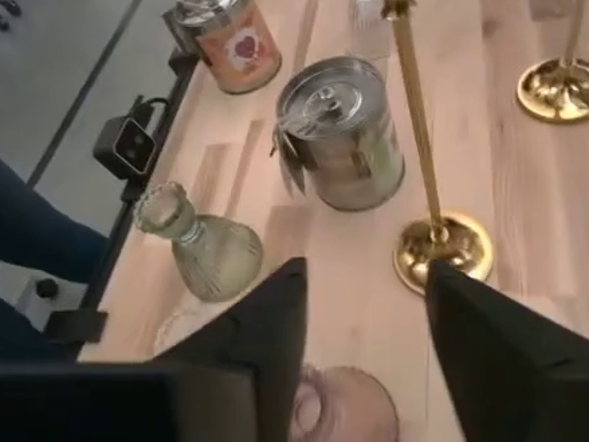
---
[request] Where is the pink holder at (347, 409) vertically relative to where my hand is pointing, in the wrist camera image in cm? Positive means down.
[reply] +15.1
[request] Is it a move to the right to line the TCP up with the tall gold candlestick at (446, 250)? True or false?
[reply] True
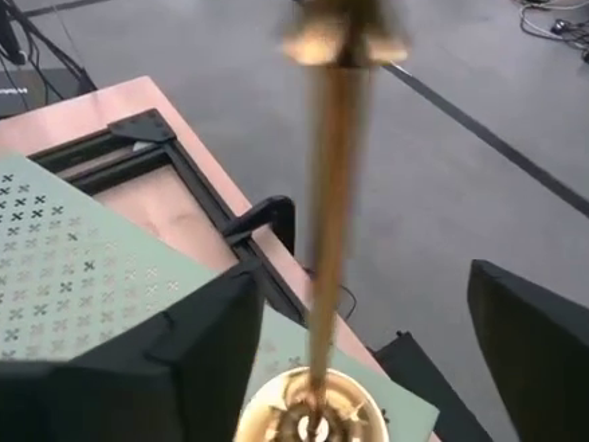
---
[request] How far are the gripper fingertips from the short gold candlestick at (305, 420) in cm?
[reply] 11.5
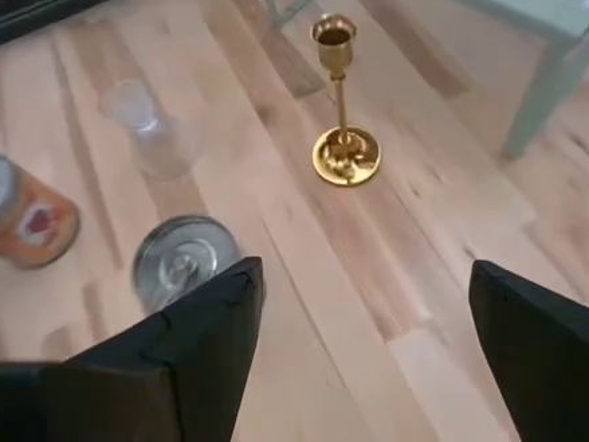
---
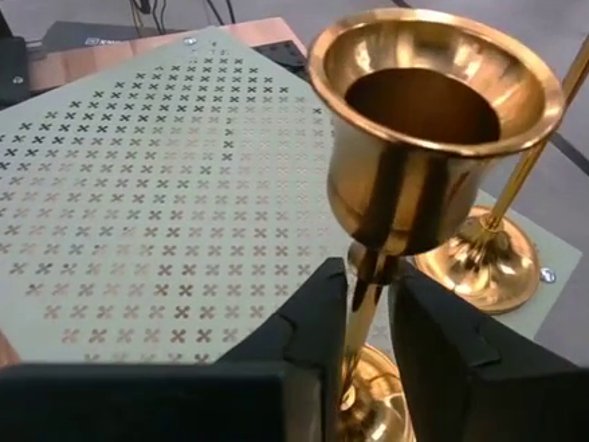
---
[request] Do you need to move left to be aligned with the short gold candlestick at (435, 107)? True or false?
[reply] False
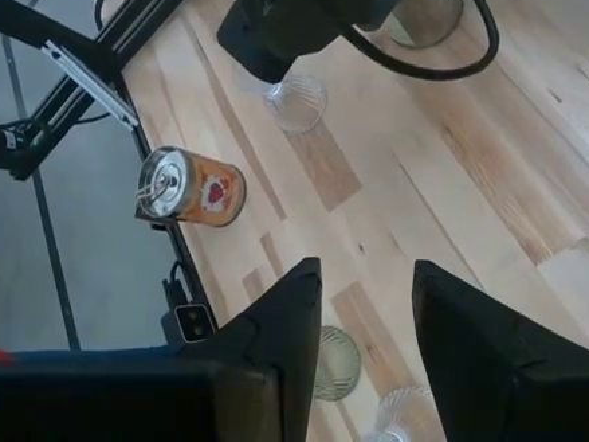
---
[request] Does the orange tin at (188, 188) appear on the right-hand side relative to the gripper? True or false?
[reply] False
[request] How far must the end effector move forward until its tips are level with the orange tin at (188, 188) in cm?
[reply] 32.3
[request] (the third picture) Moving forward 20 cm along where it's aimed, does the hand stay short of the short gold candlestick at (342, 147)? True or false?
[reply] True
